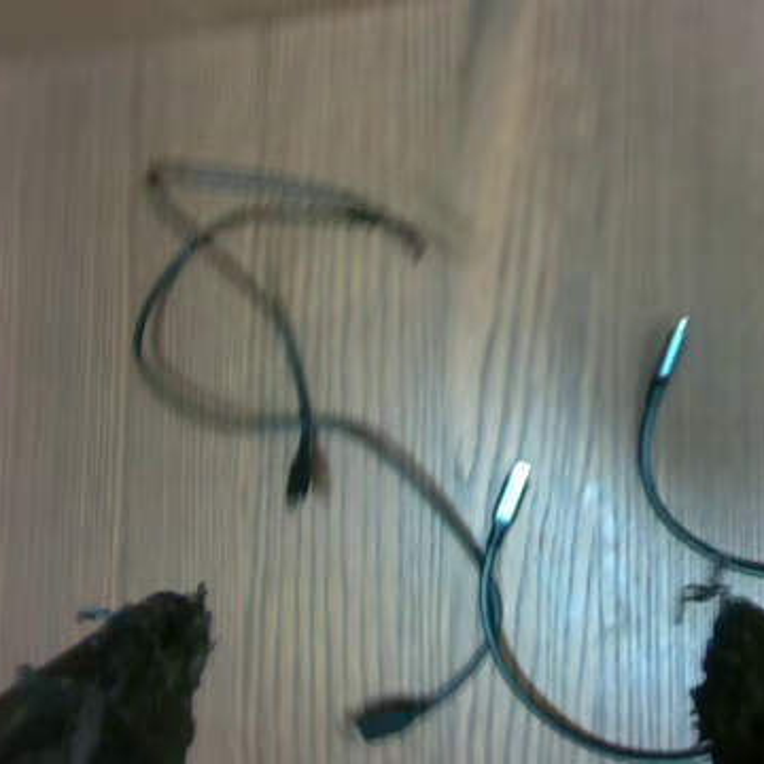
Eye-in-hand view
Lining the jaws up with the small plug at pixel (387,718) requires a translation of 4.0 cm left and 23.4 cm down.
